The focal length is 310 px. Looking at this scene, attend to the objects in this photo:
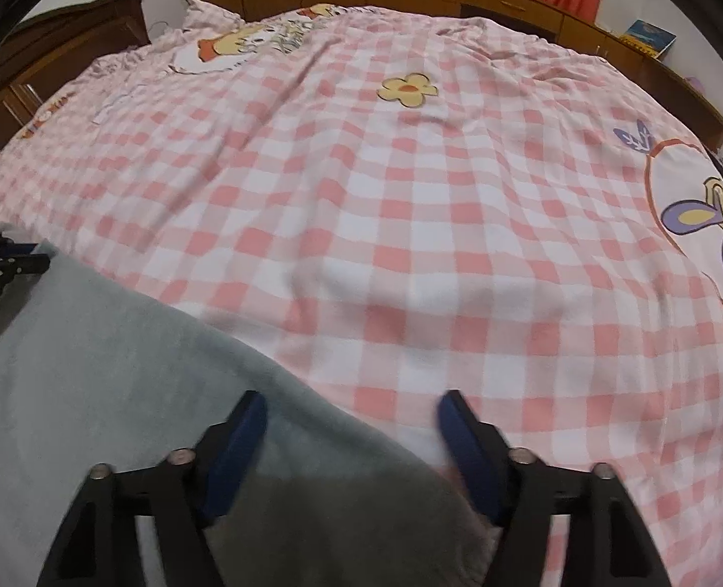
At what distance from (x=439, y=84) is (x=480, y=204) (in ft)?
0.497

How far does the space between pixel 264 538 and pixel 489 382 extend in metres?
0.107

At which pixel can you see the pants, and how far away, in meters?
[103,379], 0.096 meters

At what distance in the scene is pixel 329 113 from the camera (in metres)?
0.207

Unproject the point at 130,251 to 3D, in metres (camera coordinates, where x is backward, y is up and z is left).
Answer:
(-0.152, 0.029, 0.143)

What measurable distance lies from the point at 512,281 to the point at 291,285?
0.332 feet

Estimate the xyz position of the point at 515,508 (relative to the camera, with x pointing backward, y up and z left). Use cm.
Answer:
(-5.3, -5.0, -3.7)

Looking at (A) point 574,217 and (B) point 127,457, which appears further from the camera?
(A) point 574,217

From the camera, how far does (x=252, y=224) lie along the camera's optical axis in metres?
0.156

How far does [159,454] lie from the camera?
91 mm

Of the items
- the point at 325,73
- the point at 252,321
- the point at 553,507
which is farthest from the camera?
the point at 325,73

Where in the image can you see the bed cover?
[404,204]

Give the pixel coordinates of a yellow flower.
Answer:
[408, 89]

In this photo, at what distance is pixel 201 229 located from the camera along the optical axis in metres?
0.158

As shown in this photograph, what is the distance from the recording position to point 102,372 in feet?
0.318

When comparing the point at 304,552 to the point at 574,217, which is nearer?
the point at 304,552

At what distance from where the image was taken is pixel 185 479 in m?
0.059

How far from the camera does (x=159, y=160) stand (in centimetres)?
18.9

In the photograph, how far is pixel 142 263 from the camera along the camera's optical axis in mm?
147

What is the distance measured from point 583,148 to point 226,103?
1.059ft
